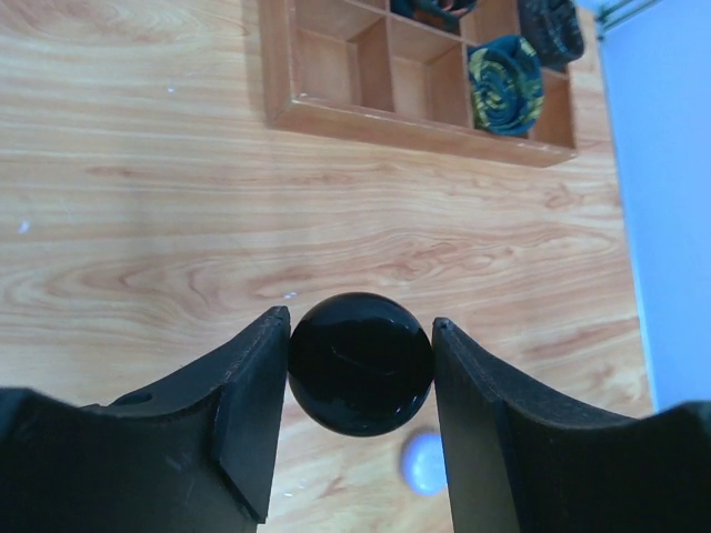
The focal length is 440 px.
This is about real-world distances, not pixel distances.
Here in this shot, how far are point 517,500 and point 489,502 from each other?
17mm

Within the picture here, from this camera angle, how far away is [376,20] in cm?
34.5

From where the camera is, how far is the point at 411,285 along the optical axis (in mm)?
389

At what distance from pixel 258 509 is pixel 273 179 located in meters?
0.26

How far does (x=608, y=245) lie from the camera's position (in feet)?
1.91

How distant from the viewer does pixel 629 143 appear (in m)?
0.68

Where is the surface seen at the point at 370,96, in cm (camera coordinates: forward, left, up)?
(35.9, -0.7, 14.5)

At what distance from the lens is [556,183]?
0.53 meters

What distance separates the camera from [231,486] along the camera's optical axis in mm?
86

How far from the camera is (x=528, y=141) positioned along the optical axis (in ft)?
1.40

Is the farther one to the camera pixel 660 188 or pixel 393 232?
pixel 660 188

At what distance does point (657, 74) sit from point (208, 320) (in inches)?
28.72

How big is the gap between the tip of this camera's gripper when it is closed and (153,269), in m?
0.18

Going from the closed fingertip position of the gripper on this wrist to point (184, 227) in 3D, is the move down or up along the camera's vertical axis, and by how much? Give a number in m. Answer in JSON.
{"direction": "up", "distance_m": 0.047}

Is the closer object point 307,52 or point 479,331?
point 307,52

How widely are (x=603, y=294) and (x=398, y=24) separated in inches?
16.75

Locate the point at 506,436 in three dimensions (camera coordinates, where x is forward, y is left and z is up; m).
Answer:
(0.071, -0.024, -0.028)

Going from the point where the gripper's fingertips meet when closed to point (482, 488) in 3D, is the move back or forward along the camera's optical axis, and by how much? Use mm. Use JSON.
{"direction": "back", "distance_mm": 64}

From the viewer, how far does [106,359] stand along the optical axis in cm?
25.6

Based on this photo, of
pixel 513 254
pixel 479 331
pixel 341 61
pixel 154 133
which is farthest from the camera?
pixel 513 254

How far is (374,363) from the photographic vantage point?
0.14m

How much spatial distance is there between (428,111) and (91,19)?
0.27m

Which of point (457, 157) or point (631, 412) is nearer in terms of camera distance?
point (457, 157)

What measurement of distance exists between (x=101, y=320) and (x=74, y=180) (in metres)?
0.09

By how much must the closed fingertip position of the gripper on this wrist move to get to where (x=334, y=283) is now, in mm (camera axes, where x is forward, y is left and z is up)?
(197, 21, 8)

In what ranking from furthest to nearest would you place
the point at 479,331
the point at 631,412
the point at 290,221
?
1. the point at 631,412
2. the point at 479,331
3. the point at 290,221

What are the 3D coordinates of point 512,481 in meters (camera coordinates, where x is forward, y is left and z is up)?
(0.068, -0.024, -0.033)
